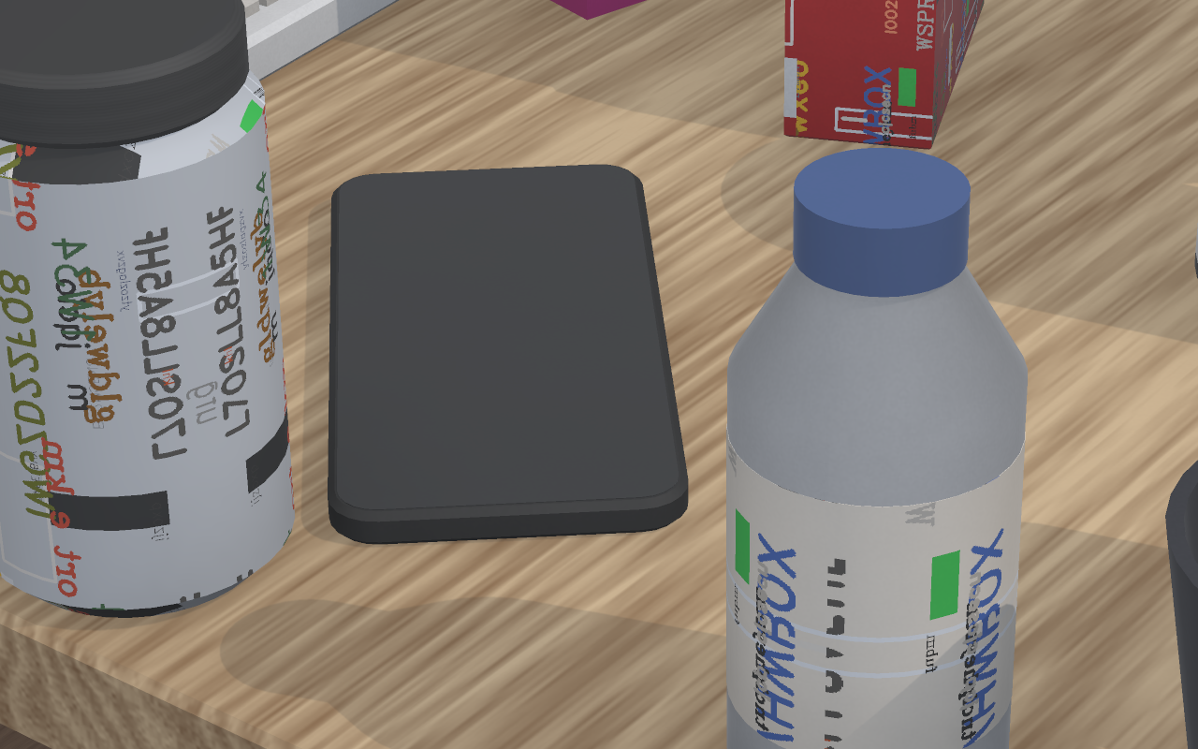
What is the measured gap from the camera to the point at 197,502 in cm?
68.4

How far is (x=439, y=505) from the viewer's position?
2.355ft

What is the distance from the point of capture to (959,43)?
0.901 metres

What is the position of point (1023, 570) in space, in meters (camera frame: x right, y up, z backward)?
(0.085, -0.039, -0.708)

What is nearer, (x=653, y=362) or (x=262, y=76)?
(x=653, y=362)

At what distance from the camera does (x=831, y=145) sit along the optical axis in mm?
873

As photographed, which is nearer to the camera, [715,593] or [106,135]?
[106,135]

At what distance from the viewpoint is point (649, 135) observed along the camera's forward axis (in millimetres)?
880

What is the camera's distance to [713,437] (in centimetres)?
75.4

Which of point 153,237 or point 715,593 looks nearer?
point 153,237

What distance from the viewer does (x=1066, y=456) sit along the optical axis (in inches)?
29.35

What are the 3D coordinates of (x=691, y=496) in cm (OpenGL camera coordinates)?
(1.9, -2.5, -73.4)

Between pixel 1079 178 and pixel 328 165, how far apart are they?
0.184m

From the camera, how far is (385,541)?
0.718 metres

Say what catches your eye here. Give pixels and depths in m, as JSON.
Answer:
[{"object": "phone", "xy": [498, 359], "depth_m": 0.769}]

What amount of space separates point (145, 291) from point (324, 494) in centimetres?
9.4

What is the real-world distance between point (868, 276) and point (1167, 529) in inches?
2.58
